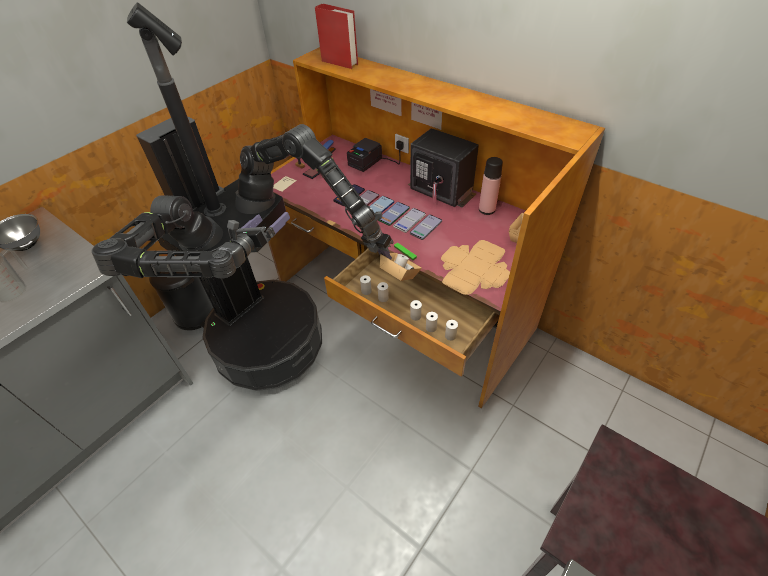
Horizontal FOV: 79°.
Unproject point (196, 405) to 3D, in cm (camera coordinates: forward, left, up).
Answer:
(236.6, 95.8, -60.0)

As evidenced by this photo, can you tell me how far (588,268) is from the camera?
2.15 meters

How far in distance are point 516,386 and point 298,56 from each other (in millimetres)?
2085

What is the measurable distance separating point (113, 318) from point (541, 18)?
1.99m

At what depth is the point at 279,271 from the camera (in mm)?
2827

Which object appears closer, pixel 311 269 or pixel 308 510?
pixel 308 510

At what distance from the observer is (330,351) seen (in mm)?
2559

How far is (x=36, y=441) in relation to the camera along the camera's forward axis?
6.101 feet

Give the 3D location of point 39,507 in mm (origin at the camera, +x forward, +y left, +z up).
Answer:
(2055, 1529, -974)

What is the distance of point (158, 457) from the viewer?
2.19 meters

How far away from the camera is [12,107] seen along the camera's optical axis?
5.894 ft

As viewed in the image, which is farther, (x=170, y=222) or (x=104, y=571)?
(x=104, y=571)

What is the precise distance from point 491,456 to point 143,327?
1.67 meters

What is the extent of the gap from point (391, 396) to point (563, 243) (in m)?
1.11

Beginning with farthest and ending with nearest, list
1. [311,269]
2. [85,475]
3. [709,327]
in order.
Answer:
[311,269] → [85,475] → [709,327]

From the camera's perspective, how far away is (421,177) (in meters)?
2.17

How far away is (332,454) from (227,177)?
1704 mm

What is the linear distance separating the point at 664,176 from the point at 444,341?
1.01 m

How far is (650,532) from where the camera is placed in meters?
1.27

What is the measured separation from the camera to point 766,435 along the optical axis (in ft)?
6.88

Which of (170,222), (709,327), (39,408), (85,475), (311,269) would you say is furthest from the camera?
(311,269)

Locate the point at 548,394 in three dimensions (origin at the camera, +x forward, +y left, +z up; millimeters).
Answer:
(2335, -829, -537)

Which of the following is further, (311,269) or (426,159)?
(311,269)
